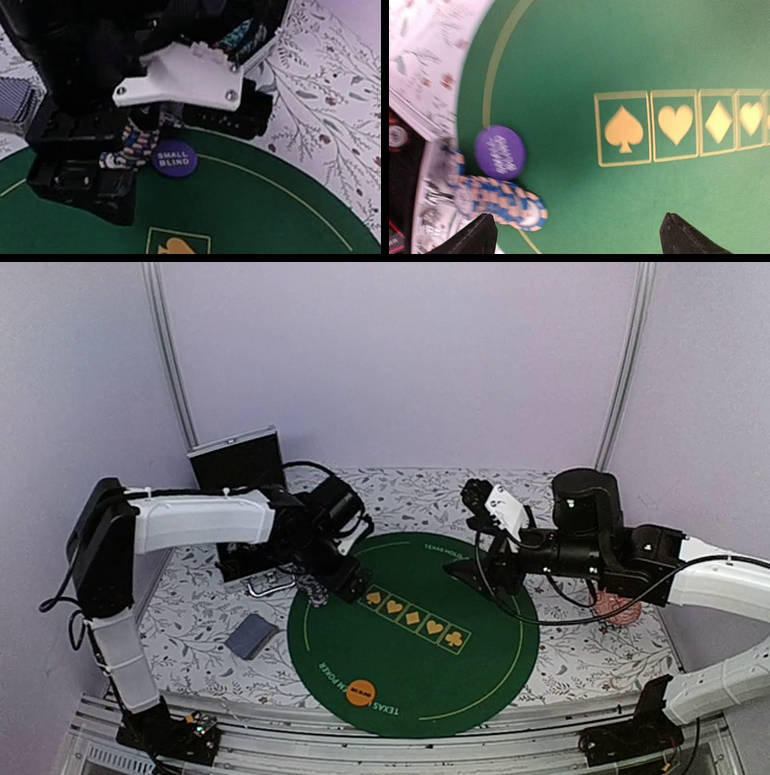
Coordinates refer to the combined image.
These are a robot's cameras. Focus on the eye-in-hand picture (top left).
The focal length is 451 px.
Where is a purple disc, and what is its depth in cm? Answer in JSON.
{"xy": [175, 160], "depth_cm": 44.9}
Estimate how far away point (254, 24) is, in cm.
53.6
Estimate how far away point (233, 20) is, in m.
0.600
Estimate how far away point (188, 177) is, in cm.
44.3
